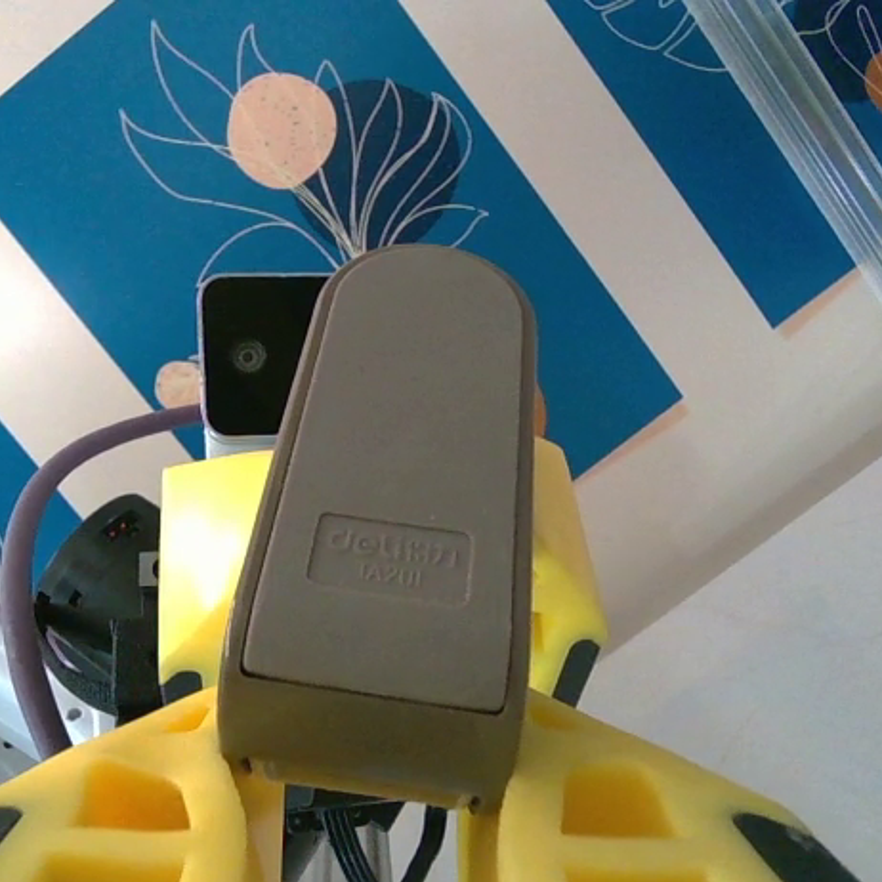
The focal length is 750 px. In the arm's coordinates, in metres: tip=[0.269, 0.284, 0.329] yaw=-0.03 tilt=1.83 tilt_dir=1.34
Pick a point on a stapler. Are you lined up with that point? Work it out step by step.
Stapler: pixel (386, 554)
Going straight down, the gripper lands: below the image
Gap right in the image ≈ 0.017 m
Gap up in the image ≈ -0.014 m (as if seen from straight overhead; perspective puts the point's pixel above the landing spot)
Image right, in the arm's axes = (cos(yaw), sin(yaw)) = (cos(-0.03), sin(-0.03)) = (1.000, -0.030)
Image up, in the arm's axes = (-sin(yaw), cos(yaw)) = (0.030, 1.000)
Move = gap right × image right + gap up × image up = 0.017 × (1.000, -0.030) + (-0.014) × (0.030, 1.000) = (0.017, -0.015) m
Target = tip + move = (0.269, 0.284) + (0.017, -0.015) = (0.286, 0.269) m
Length of the move = √(0.017² + (-0.015)²) = 0.023 m
Lined up (within 0.02 m)? 0.023 ≥ 0.02, so no
